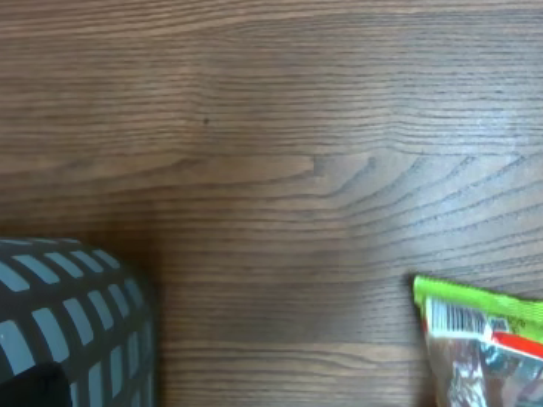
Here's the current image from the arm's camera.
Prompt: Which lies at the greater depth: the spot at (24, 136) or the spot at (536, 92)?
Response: The spot at (24, 136)

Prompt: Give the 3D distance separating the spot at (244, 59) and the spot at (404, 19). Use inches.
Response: 4.1 in

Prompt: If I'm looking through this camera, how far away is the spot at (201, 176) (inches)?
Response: 12.8 in

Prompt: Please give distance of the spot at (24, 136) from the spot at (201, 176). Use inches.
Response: 5.0 in

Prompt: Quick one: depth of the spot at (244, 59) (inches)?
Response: 12.5 in

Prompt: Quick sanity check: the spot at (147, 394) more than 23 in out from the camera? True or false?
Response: False

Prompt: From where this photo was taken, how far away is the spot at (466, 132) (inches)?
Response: 11.6 in

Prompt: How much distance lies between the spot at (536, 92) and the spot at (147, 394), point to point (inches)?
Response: 11.8 in

